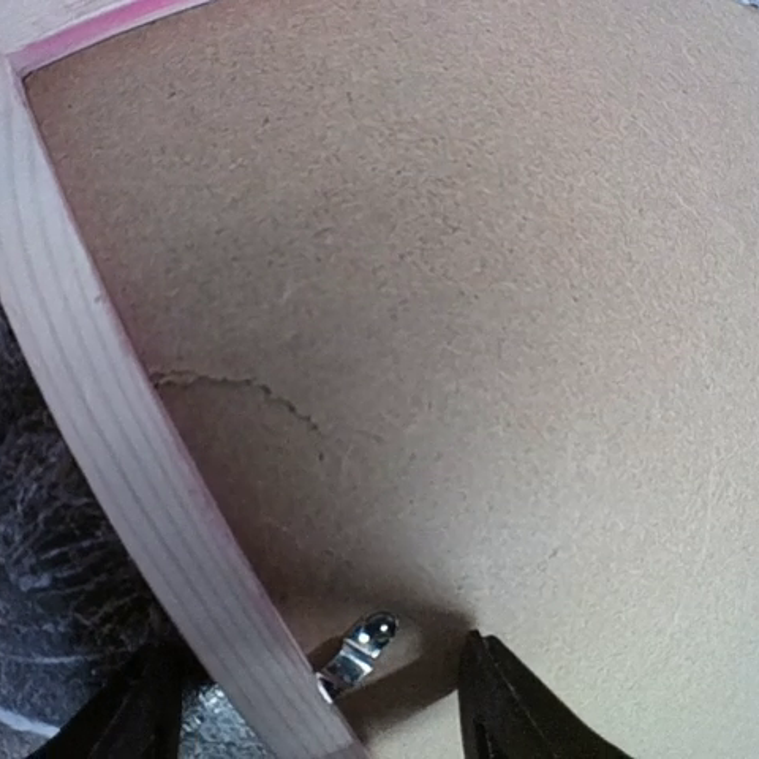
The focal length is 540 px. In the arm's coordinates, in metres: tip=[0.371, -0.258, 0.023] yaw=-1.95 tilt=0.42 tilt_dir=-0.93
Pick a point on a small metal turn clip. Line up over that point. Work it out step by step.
Small metal turn clip: at (372, 633)
Where the gripper would land: (315, 659)
Offset right in the picture ≈ 0.011 m
Offset up in the picture ≈ 0.004 m
Picture right, in the arm's axes = (cos(yaw), sin(yaw)) = (cos(-1.95), sin(-1.95)) = (-0.370, -0.929)
Picture up, in the arm's axes = (-sin(yaw), cos(yaw)) = (0.929, -0.370)
Move = offset right × picture right + offset up × picture up = 0.011 × (-0.370, -0.929) + 0.004 × (0.929, -0.370) = (0.000, -0.012) m
New position = tip + move = (0.371, -0.258) + (0.000, -0.012) = (0.371, -0.270) m
Length of the move = √(0.000² + (-0.012)²) = 0.012 m
Lined up before the move (within 0.02 m)? 0.012 < 0.02, so yes
